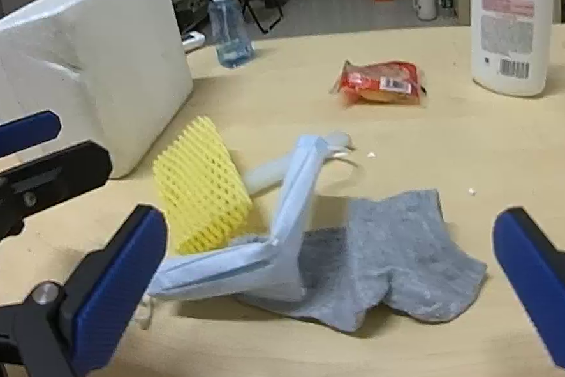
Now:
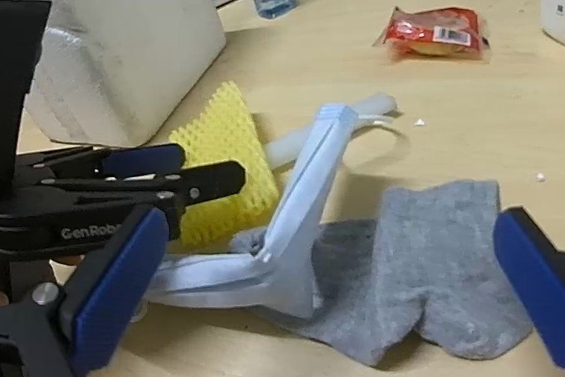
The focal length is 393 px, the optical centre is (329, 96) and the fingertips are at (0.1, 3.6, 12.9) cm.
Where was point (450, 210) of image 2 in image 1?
[403, 212]
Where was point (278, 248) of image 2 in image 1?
[283, 236]
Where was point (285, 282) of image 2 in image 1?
[286, 265]
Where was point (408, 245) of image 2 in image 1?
[373, 239]
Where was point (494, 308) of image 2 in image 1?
[444, 283]
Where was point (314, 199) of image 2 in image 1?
[303, 205]
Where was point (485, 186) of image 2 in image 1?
[428, 194]
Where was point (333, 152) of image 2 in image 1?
[313, 171]
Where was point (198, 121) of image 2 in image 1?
[180, 154]
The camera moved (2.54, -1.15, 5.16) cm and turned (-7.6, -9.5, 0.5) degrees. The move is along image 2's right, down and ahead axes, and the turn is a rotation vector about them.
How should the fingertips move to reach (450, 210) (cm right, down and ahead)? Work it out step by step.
Same point in image 1: (403, 212)
Lens distortion: small
Corrected for the turn = (403, 212) rotated by (7.6, 9.5, -0.5) degrees = (471, 160)
Shift in y = 160 - 210 = -50 px
Pixels from centre = 160 - 96 = 64 px
Depth = (focal length * move down - pixels from centre * move ahead) / shift = (393 * (-1.15) - 64 * 5.16) / (-50) = (-451.95 - 330.24) / (-50) = -782.19 / (-50) = 15.6 cm
Right of the camera ≈ 5.1 cm
Down from the camera ≈ 4.8 cm
Offset = (right, down, depth) - fingertips = (5.1, 4.8, 15.6) - (0.1, 3.6, 12.9) = (5.0, 1.2, 2.7) cm
If I closed now, would that point be between the fingertips? no
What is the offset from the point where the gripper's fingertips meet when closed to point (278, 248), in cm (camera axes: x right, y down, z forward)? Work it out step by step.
Same point in image 1: (283, 236)
Lens distortion: small
Corrected for the turn = (283, 236) rotated by (7.6, 9.5, -0.5) degrees = (350, 179)
Shift in x = 350 - 278 = 72 px
Pixels from centre = 350 - 329 = 21 px
Depth = (focal length * move right - pixels from centre * move ahead) / shift = (393 * 2.54 - 21 * 5.16) / 72 = (998.22 - 108.36) / 72 = 889.86 / 72 = 12.4 cm
Right of the camera ≈ -1.7 cm
Down from the camera ≈ 5.1 cm
Offset = (right, down, depth) - fingertips = (-1.7, 5.1, 12.4) - (0.1, 3.6, 12.9) = (-1.8, 1.5, -0.5) cm
If I closed now, would that point be between the fingertips? maybe
